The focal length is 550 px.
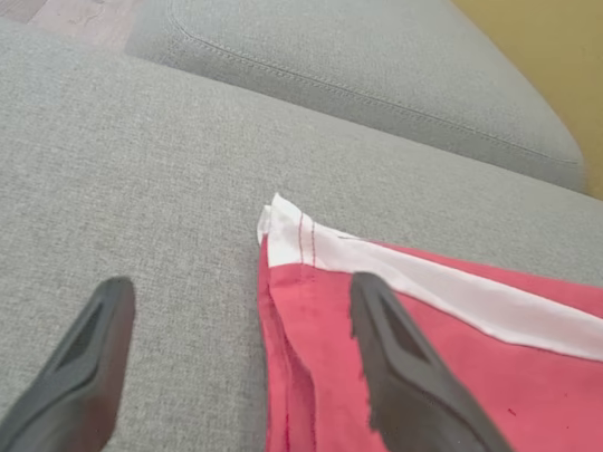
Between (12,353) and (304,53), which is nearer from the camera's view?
(12,353)

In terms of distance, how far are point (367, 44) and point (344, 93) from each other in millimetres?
89

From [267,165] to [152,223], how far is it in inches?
3.60

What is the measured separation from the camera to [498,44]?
102.1cm

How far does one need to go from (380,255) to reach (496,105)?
48.9 cm

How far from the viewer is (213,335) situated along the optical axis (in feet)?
0.64

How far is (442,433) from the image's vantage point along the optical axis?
74 millimetres

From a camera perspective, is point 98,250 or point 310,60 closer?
point 98,250

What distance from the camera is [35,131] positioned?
24.9 cm

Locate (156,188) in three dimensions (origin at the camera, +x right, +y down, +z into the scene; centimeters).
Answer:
(-6.6, -1.8, 24.6)

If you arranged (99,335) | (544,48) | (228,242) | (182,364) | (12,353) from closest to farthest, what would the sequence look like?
(99,335)
(12,353)
(182,364)
(228,242)
(544,48)

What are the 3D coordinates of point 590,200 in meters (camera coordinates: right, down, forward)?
(0.231, -0.020, 0.466)

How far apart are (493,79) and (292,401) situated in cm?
62.4

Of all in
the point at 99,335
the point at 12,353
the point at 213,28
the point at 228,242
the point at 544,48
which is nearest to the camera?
the point at 99,335

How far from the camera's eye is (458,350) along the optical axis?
0.22 m

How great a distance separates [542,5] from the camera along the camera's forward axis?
0.95 metres

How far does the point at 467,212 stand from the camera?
0.34 m

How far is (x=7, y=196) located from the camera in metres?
0.21

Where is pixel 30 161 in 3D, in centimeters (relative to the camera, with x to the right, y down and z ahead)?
(-11.9, -2.9, 23.0)

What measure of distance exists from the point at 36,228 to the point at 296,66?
1.339ft

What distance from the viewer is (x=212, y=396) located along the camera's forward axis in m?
0.17

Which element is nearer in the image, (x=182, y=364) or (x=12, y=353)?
(x=12, y=353)

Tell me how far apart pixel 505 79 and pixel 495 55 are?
0.12 meters
